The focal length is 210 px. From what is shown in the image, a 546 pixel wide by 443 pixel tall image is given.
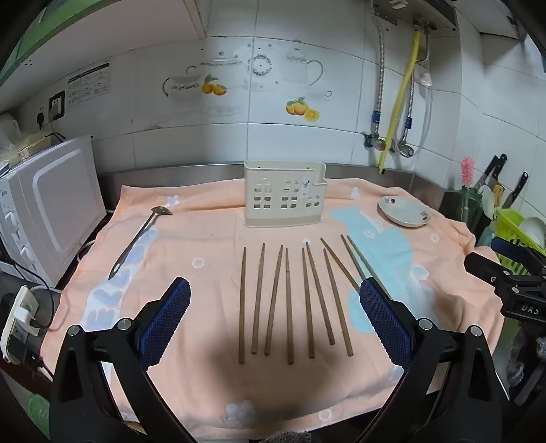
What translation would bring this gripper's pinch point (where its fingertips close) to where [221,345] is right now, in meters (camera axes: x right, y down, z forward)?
(-0.070, 0.130, 0.105)

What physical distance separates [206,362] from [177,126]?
530mm

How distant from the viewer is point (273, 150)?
56.7 centimetres

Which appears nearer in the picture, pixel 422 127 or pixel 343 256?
pixel 343 256

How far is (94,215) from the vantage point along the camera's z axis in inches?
15.77

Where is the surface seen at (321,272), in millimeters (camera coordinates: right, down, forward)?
(86, 96, 374)

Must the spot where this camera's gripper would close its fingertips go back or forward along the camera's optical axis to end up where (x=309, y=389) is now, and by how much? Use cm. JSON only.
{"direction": "forward", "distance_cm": 5.8}

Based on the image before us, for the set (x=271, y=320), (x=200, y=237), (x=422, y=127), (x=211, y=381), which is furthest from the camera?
(x=422, y=127)

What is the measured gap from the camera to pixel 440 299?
11.69 inches

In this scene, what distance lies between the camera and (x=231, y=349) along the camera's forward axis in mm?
232

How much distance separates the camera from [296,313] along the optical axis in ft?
0.96

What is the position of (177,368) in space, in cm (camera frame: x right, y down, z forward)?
(-12.2, 18.6, 19.3)

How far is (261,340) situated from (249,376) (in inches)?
2.25

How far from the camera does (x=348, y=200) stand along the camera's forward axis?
64.6 centimetres

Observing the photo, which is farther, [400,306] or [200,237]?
[200,237]

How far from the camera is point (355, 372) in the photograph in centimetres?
20.5

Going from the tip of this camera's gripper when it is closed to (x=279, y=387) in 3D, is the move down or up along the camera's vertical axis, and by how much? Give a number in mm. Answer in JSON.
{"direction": "down", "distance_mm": 163}

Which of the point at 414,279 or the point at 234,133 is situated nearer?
the point at 414,279

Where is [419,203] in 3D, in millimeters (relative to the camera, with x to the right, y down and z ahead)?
(496, -58, 600)

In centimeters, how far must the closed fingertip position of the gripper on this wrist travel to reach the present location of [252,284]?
22.5

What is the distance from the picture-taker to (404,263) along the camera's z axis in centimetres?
39.6

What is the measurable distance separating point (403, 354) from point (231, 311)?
0.887ft

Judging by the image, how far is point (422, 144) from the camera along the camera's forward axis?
0.63 meters

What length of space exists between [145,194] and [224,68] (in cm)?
39.6

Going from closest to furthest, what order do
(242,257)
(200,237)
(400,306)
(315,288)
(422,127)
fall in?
(400,306), (315,288), (242,257), (200,237), (422,127)

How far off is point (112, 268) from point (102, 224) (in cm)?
22.5

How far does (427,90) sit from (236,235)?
837 millimetres
